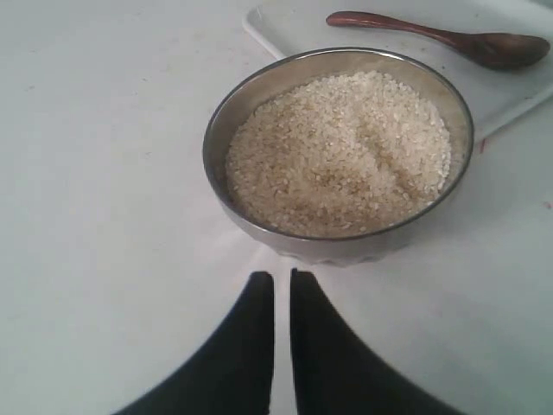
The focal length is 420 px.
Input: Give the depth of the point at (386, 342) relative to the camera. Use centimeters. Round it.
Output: 27 cm.
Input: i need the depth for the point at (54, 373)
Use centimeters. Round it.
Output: 29 cm.
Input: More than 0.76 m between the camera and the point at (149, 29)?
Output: Nope.
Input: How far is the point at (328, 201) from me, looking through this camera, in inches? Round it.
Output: 12 in.
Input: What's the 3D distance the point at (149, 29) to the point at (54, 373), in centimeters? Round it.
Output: 41 cm.
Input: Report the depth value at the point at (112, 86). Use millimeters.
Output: 484 mm.
